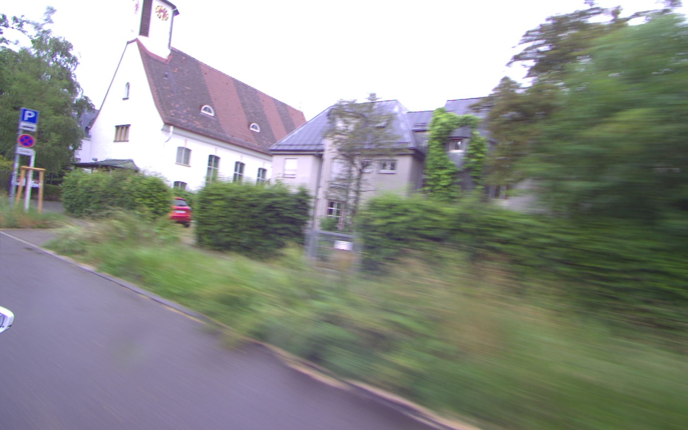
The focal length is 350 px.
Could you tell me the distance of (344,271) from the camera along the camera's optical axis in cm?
484

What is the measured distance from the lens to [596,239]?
5.86 m

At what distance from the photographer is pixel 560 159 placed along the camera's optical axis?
323 inches

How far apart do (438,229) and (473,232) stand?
78 cm

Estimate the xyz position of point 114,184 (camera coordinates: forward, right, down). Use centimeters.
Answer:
(1557, -1017, -171)

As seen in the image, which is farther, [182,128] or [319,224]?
[182,128]

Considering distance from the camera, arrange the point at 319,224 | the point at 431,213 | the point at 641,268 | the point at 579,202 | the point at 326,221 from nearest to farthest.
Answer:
the point at 641,268, the point at 579,202, the point at 431,213, the point at 326,221, the point at 319,224

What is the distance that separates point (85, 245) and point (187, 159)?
21586mm

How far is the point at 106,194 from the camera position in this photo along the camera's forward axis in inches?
628

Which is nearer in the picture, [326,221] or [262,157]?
[326,221]

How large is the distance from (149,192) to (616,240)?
49.3 ft

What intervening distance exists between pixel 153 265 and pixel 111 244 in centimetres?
209

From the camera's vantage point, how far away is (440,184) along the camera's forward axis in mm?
17433

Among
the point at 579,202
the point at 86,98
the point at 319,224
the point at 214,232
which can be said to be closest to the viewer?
the point at 579,202

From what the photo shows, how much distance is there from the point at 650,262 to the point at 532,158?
3.22m

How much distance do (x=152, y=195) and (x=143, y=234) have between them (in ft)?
21.6

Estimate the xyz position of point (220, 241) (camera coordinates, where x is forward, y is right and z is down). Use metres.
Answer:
(11.17, -3.96, 0.51)

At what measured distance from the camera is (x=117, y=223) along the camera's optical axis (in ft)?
28.1

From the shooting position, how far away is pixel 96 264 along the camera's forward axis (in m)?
7.25

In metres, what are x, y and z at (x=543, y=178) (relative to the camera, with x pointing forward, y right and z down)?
(6.91, 3.88, -0.86)

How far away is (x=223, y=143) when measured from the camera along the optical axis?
29175 millimetres

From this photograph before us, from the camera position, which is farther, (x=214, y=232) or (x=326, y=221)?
(x=326, y=221)

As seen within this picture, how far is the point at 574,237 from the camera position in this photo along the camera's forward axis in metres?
6.01
